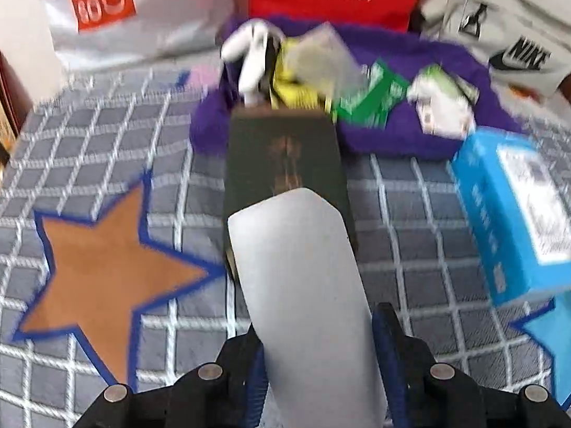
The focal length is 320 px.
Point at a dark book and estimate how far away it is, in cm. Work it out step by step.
Location: (278, 150)
Endpoints: (224, 196), (344, 174)
Span in the image = sqrt((344 - 224)^2 + (196 - 174)^2) = 122 px
Real span: about 7.8 cm
Distance = focal length * real span / span in the image = 320 * 7.8 / 122 = 20.5 cm
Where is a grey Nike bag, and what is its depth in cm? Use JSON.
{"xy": [532, 49], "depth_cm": 37.2}
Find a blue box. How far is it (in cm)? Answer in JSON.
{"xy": [528, 247], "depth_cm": 21.1}
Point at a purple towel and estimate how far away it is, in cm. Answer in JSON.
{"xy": [403, 51], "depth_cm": 39.0}
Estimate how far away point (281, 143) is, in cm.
21.0
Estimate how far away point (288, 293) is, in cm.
9.5
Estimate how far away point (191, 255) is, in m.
0.22
